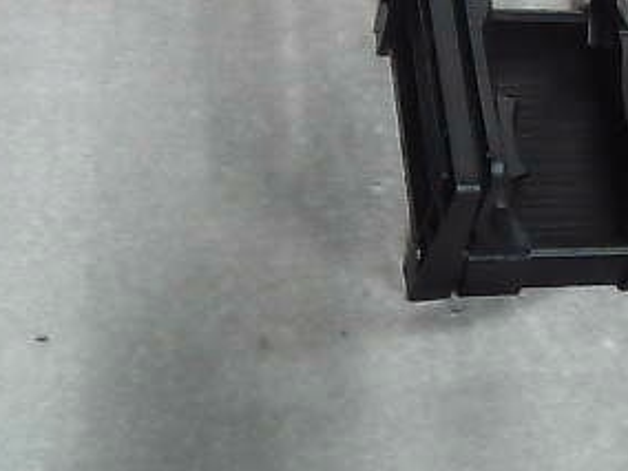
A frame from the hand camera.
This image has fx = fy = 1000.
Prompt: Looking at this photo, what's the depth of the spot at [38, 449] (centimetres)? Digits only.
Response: 33.0

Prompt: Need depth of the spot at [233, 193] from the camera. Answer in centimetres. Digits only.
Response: 38.0

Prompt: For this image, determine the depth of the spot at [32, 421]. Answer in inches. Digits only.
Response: 13.2

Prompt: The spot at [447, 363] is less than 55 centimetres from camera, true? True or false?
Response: True

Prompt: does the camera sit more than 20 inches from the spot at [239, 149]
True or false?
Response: False

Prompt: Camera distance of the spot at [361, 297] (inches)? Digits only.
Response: 14.4

